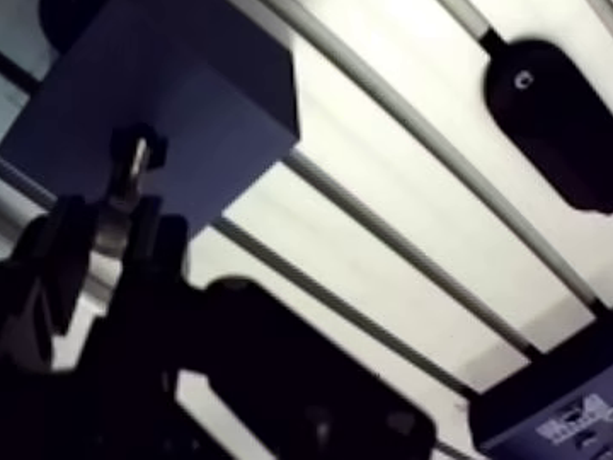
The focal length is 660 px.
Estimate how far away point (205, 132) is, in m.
0.21
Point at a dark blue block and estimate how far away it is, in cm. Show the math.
Pixel: (172, 67)
Edges: (63, 56), (297, 127)
Apparent span = sqrt((297 - 63)^2 + (127 - 56)^2) = 245 px
Real span: about 7.8 cm
Distance from the camera = focal length * real span / apparent span = 660 * 7.8 / 245 = 21.0 cm
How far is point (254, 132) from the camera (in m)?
0.21
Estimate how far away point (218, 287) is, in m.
0.13
